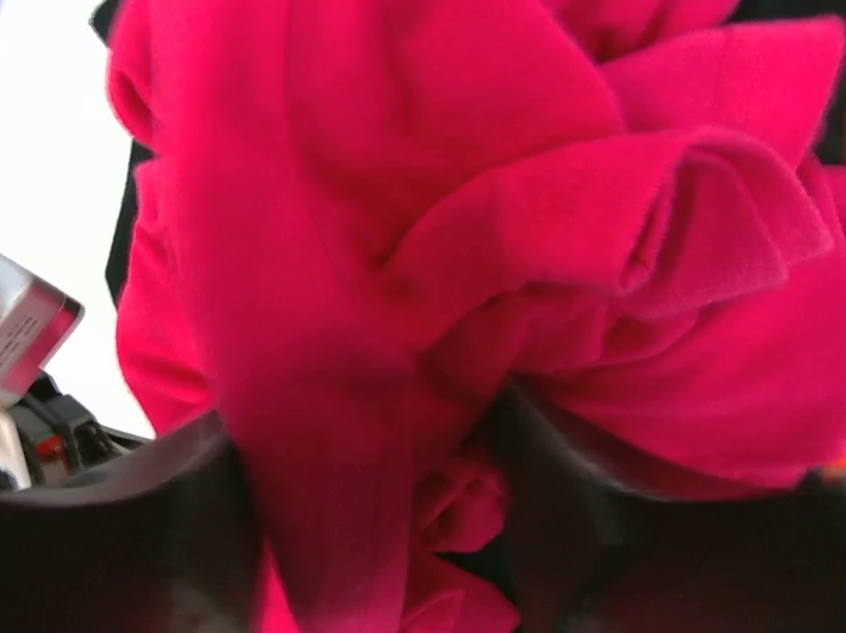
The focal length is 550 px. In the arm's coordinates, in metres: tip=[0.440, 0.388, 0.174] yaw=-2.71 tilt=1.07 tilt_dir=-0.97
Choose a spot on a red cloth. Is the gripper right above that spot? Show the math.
Red cloth: pixel (436, 179)
Going straight down, the gripper lands at: (389, 375)
Error right in the picture ≈ 0.023 m
Error up in the picture ≈ 0.038 m
Picture right, in the arm's axes = (cos(yaw), sin(yaw)) = (cos(-2.71), sin(-2.71)) = (-0.908, -0.418)
Picture up, in the arm's axes = (-sin(yaw), cos(yaw)) = (0.418, -0.908)
Move = error right × picture right + error up × picture up = 0.023 × (-0.908, -0.418) + 0.038 × (0.418, -0.908) = (-0.005, -0.044) m
Goal = tip + move = (0.440, 0.388) + (-0.005, -0.044) = (0.435, 0.344) m
Length of the move = √((-0.005)² + (-0.044)²) = 0.044 m
Lined up (within 0.02 m)? 0.044 ≥ 0.02, so no
